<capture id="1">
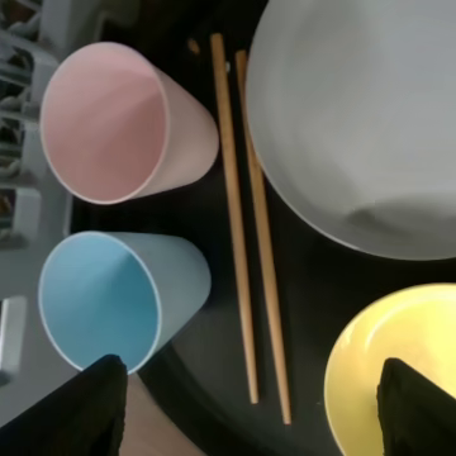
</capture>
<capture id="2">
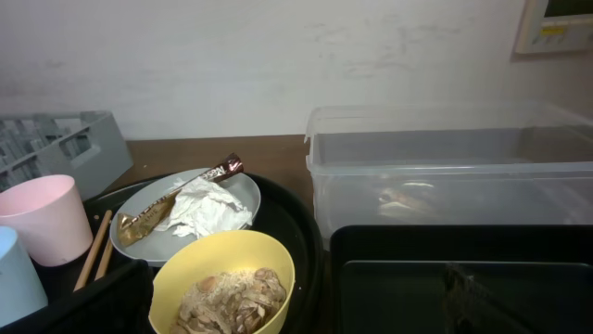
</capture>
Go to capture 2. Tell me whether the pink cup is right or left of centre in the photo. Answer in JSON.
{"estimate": "left"}
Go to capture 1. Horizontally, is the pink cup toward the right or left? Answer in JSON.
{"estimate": "left"}
